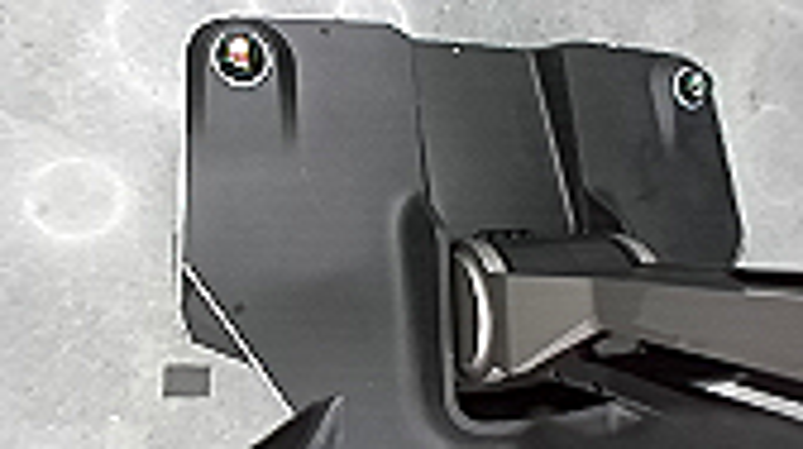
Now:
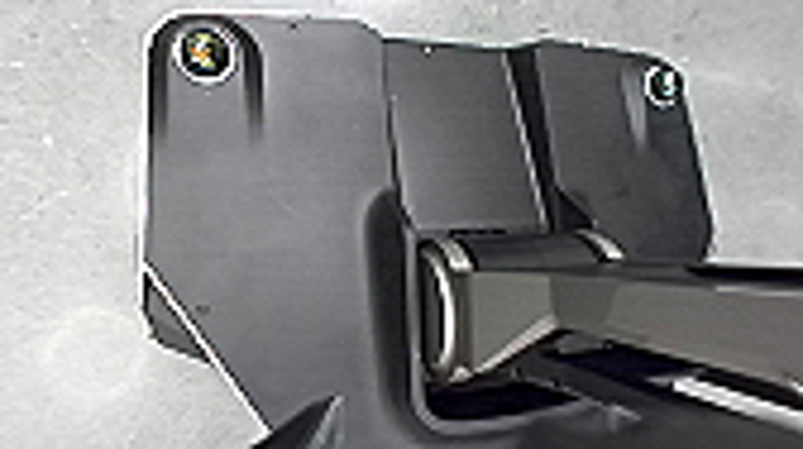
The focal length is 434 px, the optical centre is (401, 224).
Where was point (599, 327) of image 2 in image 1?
[645, 331]
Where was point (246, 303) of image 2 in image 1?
[281, 303]
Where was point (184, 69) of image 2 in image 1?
[221, 73]
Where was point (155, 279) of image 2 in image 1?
[193, 278]
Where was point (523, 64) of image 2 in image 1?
[551, 65]
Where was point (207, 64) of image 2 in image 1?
[242, 69]
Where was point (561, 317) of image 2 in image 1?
[603, 321]
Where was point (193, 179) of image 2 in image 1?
[230, 181]
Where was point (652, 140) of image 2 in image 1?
[680, 142]
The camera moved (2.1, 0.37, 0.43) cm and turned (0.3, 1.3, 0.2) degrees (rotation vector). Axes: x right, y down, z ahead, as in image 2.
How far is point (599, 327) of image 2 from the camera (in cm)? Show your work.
Match in image 1: (645, 331)
Lens distortion: small
With the camera's turn undone = (645, 331) rotated by (-0.3, -1.3, -0.2) degrees = (633, 331)
Disparity in x = 633 − 599 = 34 px
Pixels from centre = 633 − 401 = 232 px
Depth = (focal length × move right − pixels from centre × move ahead) ÷ disparity = (434 × 2.1 − 232 × 0.43) ÷ 34 = (911.4 − 99.76) ÷ 34 = 811.64 ÷ 34 = 23.9 cm
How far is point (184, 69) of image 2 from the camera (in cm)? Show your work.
Match in image 1: (221, 73)
Lens distortion: small
With the camera's turn undone = (221, 73) rotated by (-0.3, -1.3, -0.2) degrees = (209, 75)
Disparity in x = 209 − 184 = 25 px
Pixels from centre = 209 − 401 = -192 px
Depth = (focal length × move right − pixels from centre × move ahead) ÷ disparity = (434 × 2.1 − (-192) × 0.43) ÷ 25 = (911.4 − (-82.56)) ÷ 25 = 993.96 ÷ 25 = 39.8 cm
